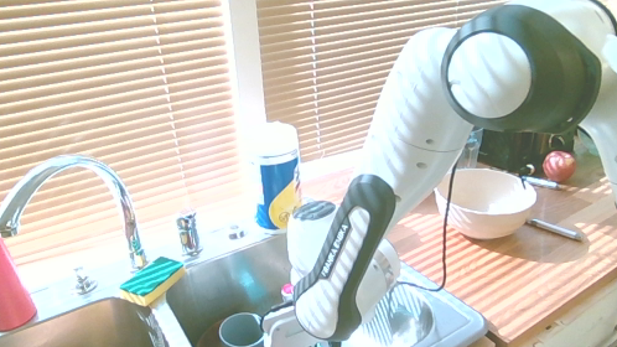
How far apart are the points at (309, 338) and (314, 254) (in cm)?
17.8
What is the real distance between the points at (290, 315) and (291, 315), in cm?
0.2
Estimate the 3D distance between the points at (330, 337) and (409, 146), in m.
0.273
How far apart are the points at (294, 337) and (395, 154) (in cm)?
40.2
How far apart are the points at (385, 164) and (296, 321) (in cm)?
35.8
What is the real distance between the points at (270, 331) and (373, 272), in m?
0.216
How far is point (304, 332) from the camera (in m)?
0.805
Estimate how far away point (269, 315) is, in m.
0.780
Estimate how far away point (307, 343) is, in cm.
81.7
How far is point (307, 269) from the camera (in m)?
0.741
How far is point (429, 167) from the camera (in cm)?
55.3
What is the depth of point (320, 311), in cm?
62.6
